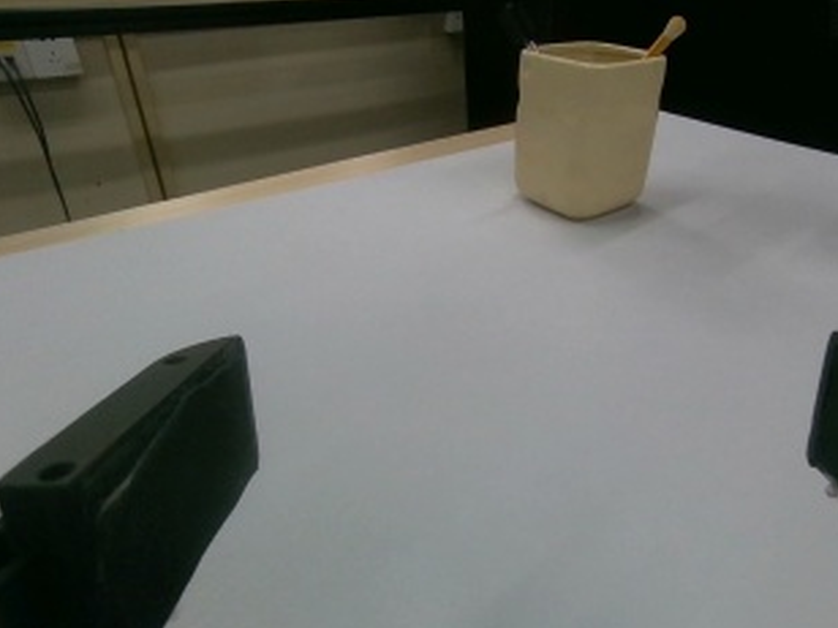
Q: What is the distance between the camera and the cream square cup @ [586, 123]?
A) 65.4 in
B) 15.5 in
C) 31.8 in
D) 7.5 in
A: B
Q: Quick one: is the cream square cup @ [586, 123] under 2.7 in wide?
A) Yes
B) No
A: B
